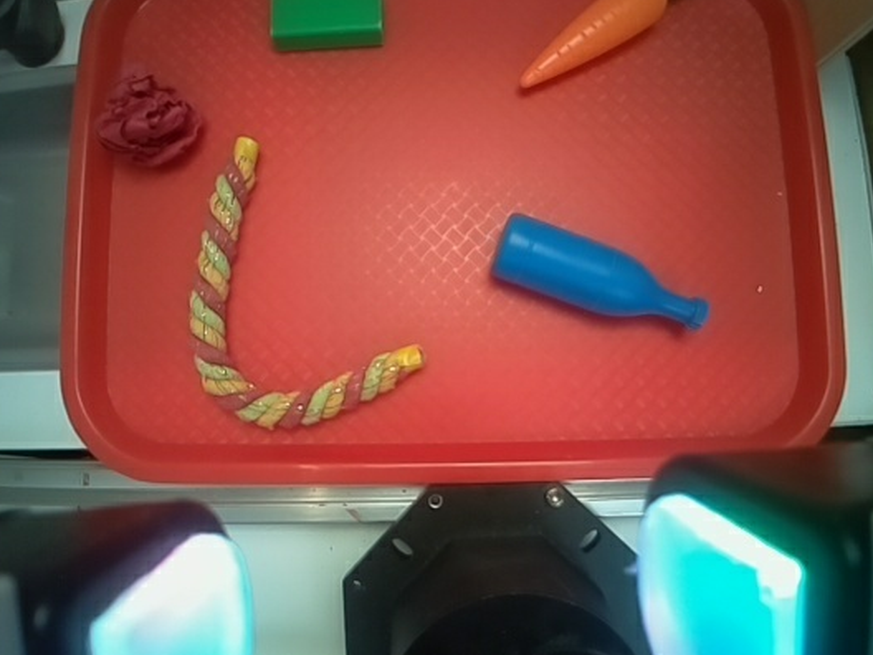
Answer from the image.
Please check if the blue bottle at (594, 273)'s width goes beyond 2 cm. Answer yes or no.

Yes.

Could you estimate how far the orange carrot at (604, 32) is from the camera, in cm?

Approximately 26.8 cm.

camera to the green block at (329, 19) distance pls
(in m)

It's roughly 0.273 m from the lens.

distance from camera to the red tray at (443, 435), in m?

Around 0.273 m.

